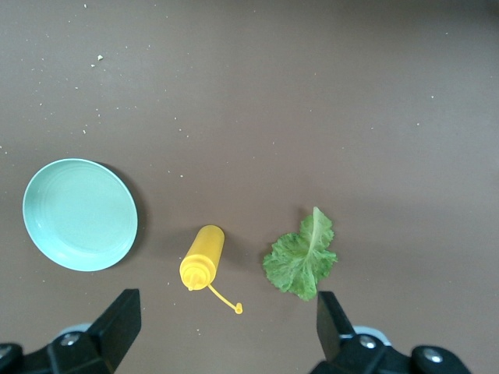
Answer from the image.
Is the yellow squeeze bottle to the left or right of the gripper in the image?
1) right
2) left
2
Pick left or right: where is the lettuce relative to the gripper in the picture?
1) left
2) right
2
